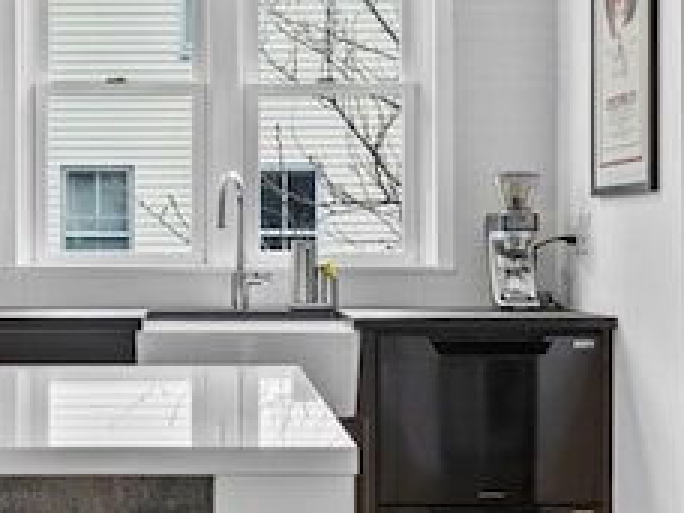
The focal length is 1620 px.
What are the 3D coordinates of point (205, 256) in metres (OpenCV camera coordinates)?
(-0.44, 0.00, 5.14)

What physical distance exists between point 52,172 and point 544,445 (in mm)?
1798

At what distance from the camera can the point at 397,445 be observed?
4475 millimetres

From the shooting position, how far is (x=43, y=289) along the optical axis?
5.03m

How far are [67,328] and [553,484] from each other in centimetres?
140

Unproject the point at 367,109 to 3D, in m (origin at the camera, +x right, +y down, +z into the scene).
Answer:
(0.08, -0.47, 5.26)

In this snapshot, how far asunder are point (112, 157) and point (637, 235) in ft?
5.84

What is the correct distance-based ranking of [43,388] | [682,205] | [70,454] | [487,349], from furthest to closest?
[487,349]
[682,205]
[43,388]
[70,454]

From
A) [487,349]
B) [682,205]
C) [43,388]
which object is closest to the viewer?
[43,388]

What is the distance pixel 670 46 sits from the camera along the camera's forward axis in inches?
154

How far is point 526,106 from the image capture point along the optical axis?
5164 mm

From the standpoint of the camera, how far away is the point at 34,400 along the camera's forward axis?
8.11 feet

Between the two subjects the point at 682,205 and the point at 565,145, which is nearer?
the point at 682,205

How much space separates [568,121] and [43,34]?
167 centimetres

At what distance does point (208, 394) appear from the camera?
261 cm

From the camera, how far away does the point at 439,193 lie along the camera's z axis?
16.8ft

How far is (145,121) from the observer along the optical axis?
5.19m

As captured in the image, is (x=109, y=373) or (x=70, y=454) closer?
(x=70, y=454)

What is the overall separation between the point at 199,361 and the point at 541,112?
4.87ft

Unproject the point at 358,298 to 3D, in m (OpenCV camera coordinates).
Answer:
(0.05, 0.13, 5.12)

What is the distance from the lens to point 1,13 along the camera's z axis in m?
5.00

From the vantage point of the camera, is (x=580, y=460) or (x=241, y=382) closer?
(x=241, y=382)

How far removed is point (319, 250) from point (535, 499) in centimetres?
115
